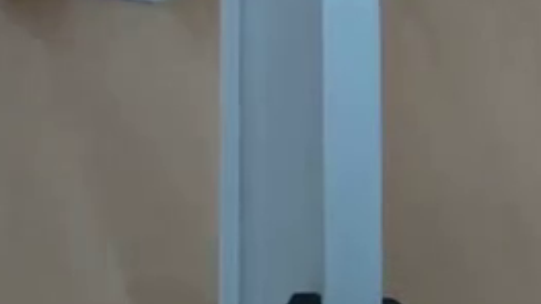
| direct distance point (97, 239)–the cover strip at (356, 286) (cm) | 8.6 |
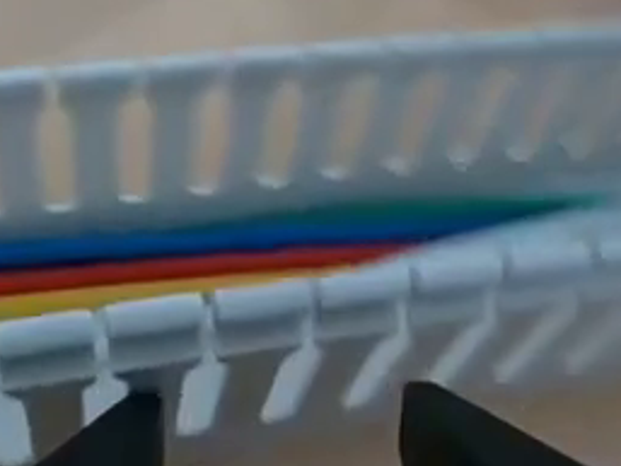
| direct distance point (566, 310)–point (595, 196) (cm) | 7.2 |
